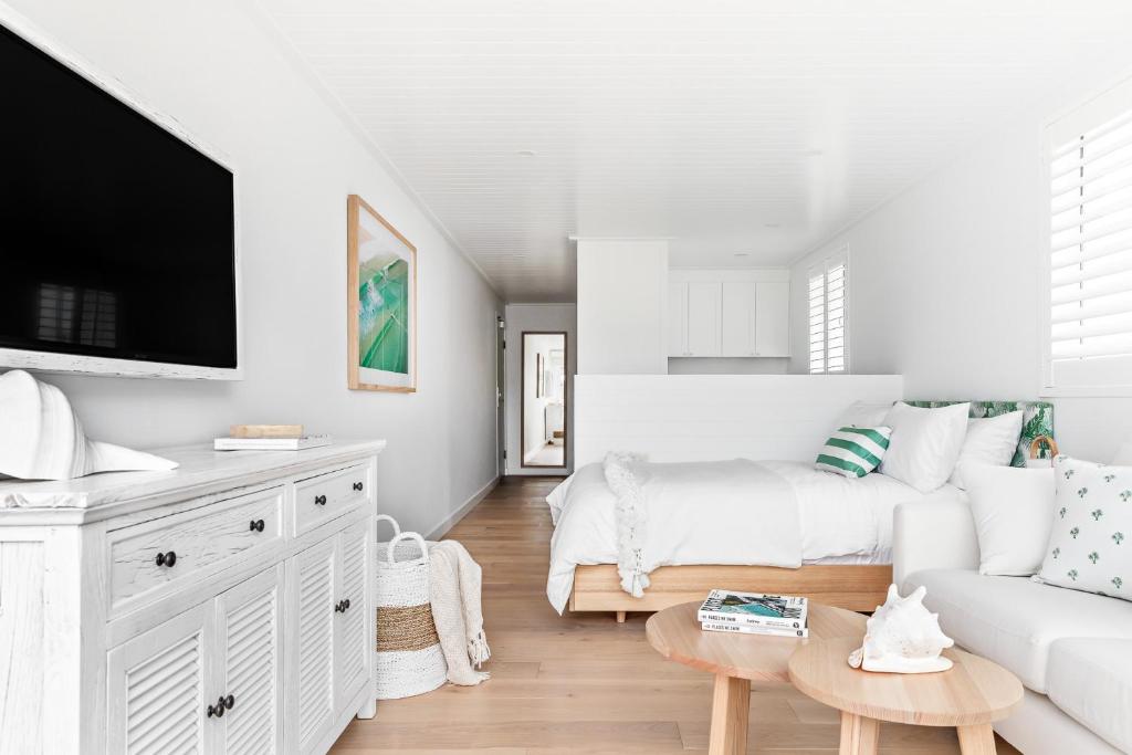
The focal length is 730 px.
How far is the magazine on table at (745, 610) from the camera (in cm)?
195.9
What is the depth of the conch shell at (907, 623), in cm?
155.8
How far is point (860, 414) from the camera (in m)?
4.430
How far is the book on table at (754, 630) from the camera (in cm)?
192.3
